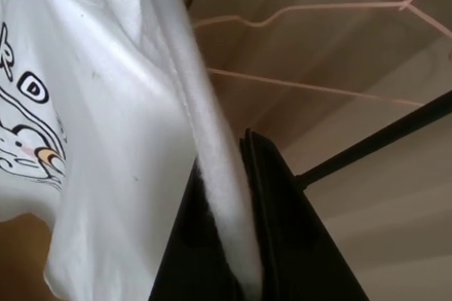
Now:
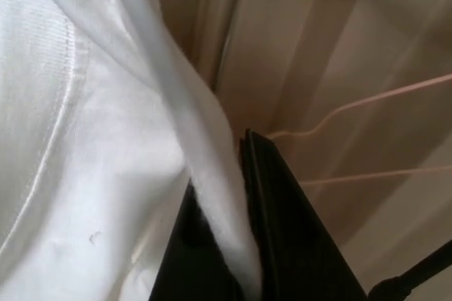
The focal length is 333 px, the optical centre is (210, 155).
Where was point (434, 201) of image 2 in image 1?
[365, 127]
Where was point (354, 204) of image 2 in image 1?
[301, 116]
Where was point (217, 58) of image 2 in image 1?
out of view
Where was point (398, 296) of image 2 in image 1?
[302, 183]
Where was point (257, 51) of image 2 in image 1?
out of view
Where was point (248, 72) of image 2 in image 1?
out of view
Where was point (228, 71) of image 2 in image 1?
out of view
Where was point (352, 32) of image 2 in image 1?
out of view
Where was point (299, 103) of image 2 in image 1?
[281, 2]
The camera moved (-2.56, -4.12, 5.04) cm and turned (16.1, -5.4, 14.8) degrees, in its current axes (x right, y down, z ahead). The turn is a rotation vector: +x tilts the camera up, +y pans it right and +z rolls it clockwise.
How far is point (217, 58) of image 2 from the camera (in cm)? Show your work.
In image 1: out of view, so can't triangulate
Estimated depth: about 63.1 cm
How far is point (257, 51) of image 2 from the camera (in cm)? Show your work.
In image 1: out of view, so can't triangulate
Estimated depth: about 59.5 cm
